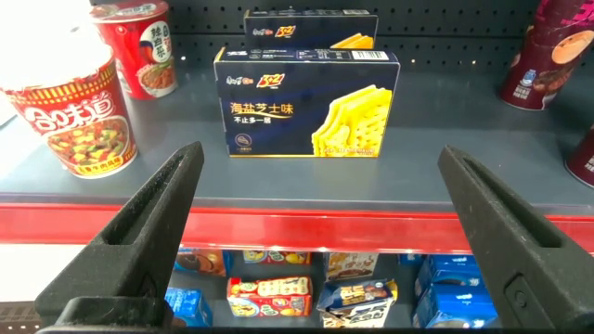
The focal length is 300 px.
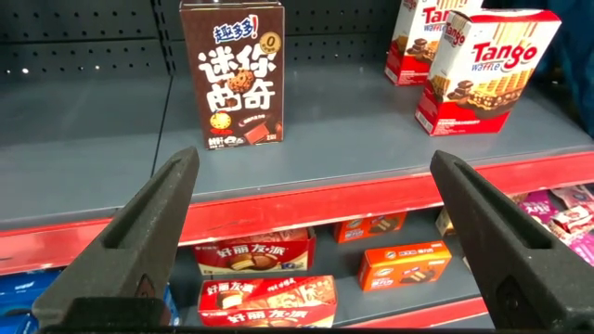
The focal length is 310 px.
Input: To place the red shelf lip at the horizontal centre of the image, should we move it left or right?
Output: Right.
